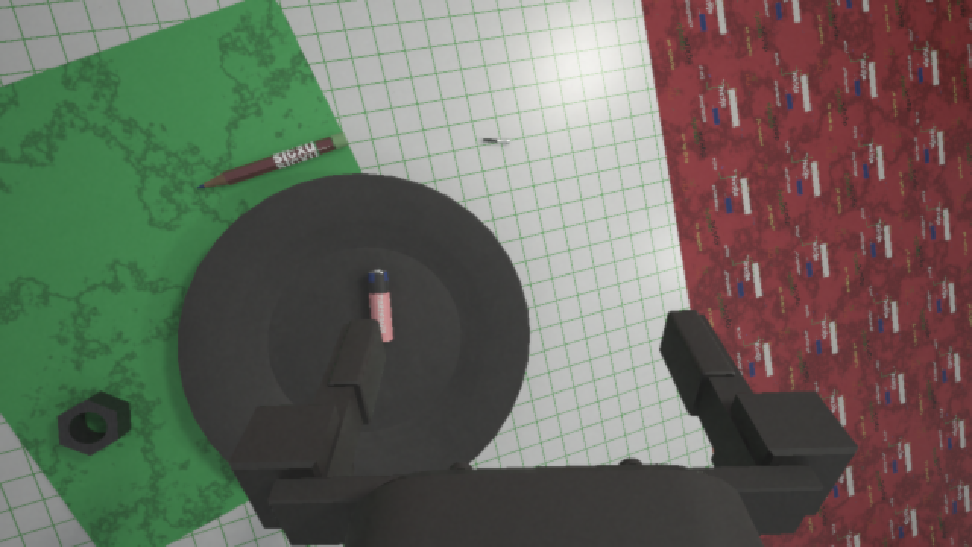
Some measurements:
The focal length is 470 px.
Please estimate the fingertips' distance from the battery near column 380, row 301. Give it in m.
0.197 m.
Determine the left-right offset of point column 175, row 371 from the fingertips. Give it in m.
0.223 m left.
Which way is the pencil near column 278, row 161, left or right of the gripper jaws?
Left.
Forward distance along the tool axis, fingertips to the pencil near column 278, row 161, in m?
0.189 m.
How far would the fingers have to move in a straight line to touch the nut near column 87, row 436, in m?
0.321 m.
